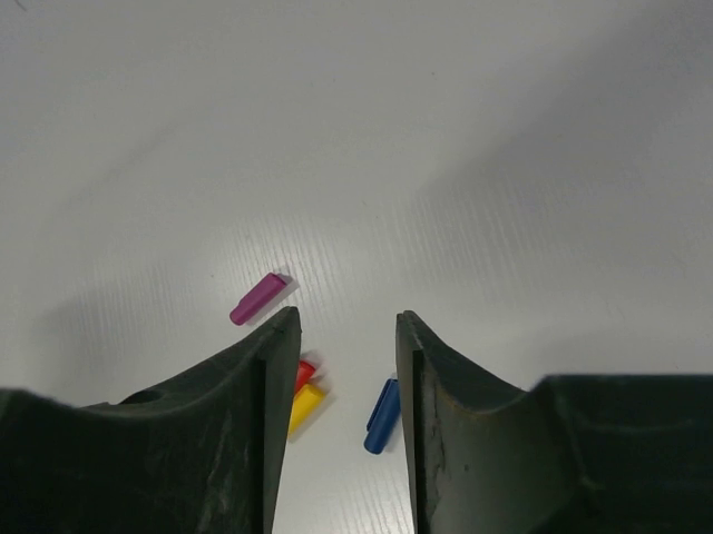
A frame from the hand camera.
Tell me which way, left or right, the TCP should go for the magenta cap at (271, 284).
A. left
B. right
A.
how far is the magenta cap at (271, 284) in front of gripper along the direction its pointing
A. 247 mm
B. 76 mm
C. 42 mm
D. 137 mm
B.
Looking at the image, how far left or right of the fingertips is the blue cap at (387, 411)?
right: 15 mm
